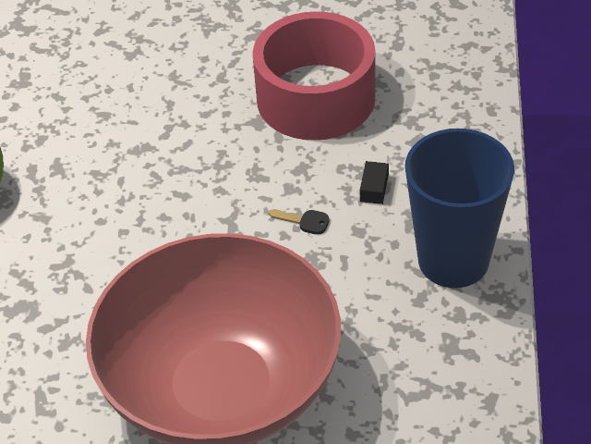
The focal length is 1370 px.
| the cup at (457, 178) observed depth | 928 millimetres |
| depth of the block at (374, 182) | 984 millimetres |
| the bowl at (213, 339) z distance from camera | 909 millimetres |
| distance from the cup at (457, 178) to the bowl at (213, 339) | 197 millimetres |
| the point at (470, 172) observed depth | 922 millimetres |
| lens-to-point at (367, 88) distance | 1024 millimetres |
